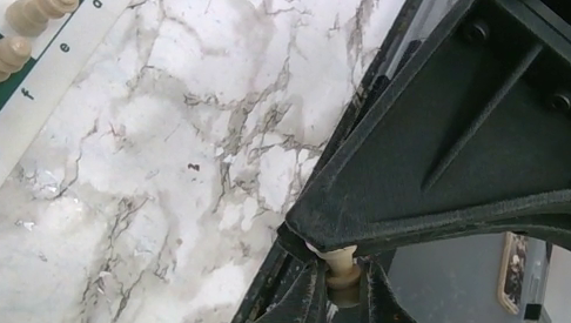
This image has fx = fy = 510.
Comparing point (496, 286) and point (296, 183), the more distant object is point (496, 286).
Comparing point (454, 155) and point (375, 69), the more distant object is point (375, 69).
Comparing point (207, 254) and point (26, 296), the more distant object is point (207, 254).
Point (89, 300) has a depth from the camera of 30.8 cm.
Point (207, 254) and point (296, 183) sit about 10.9 cm from each other.
